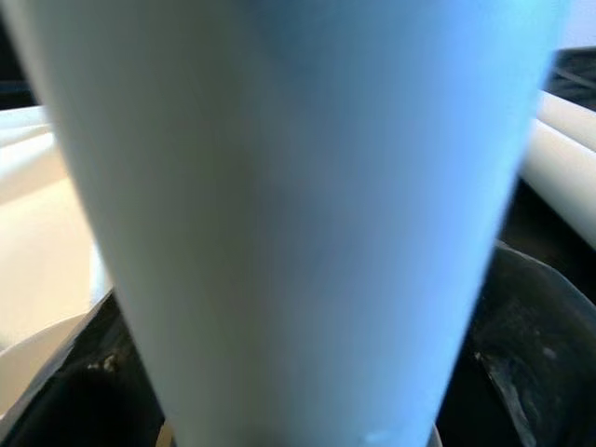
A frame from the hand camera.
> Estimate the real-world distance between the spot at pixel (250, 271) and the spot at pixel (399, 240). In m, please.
About 0.024 m apart.
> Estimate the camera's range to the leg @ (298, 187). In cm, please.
4.9 cm.
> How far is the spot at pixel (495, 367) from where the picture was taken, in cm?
Maybe 6.1 cm.
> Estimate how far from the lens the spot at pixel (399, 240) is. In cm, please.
5.9 cm, roughly.
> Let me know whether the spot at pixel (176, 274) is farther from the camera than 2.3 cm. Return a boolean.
true
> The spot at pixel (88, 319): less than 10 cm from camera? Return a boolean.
true
